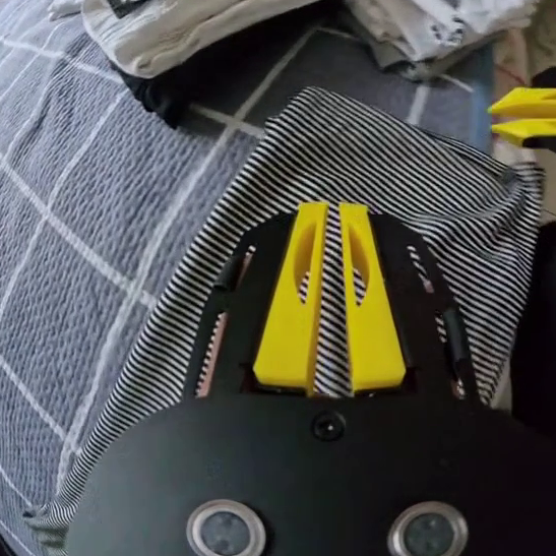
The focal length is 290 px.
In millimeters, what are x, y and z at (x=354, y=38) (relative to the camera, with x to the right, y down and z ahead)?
(87, -300, 267)

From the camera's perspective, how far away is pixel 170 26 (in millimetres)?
192

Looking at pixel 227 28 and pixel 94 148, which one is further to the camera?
pixel 94 148

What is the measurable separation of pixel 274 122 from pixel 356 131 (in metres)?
0.076

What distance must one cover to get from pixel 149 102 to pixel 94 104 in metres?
0.128

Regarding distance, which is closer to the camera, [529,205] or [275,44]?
[529,205]

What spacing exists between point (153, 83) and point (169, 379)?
0.269 metres

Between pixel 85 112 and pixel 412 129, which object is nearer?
pixel 412 129

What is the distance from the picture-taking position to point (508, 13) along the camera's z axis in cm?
14.2

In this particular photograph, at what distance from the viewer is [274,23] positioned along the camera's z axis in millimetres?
235

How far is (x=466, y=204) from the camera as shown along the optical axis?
8.68 inches

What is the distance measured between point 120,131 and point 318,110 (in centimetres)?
22.8

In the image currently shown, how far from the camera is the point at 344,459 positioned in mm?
49

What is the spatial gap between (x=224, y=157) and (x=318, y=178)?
9.9 cm

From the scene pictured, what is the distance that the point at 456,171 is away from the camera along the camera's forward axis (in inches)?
8.85

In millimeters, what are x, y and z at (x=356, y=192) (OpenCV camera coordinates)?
(67, -72, 230)

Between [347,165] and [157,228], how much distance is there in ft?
0.609

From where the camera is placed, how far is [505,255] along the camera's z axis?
0.212m

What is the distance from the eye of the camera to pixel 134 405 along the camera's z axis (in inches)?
8.91

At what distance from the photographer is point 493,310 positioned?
0.693 feet

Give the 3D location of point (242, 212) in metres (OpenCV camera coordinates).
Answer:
(-0.031, -0.054, 0.237)
